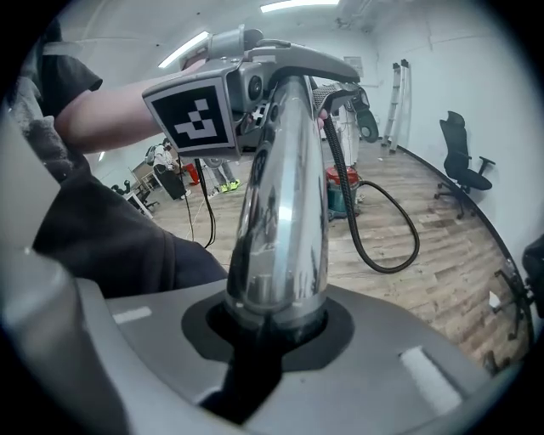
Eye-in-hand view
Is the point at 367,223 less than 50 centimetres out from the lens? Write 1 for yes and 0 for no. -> 0
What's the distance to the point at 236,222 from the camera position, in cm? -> 151.9 centimetres
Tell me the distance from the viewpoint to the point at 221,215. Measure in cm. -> 169.6 centimetres
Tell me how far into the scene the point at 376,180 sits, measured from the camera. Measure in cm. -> 145.9 centimetres
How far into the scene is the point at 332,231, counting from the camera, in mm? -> 1083 millimetres
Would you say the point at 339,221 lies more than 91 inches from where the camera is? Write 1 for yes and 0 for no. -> 0
